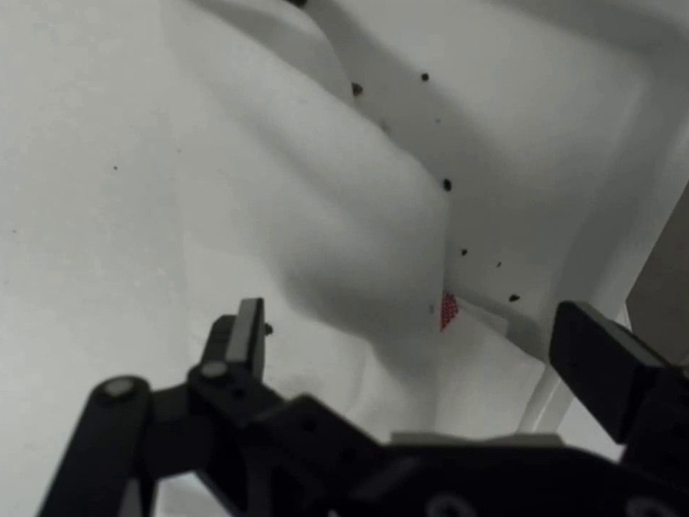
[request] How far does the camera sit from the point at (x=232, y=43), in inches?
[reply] Estimated at 6.7 inches.
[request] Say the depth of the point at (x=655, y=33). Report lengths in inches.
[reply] Depth: 7.6 inches.
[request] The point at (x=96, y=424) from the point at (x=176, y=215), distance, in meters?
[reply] That's roughly 0.140 meters.
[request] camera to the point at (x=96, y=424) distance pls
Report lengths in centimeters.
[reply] Roughly 9.1 centimeters from the viewpoint.
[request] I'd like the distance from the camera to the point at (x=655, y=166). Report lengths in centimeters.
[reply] 19.2 centimeters, roughly.
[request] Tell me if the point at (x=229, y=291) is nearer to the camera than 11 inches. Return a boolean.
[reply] True
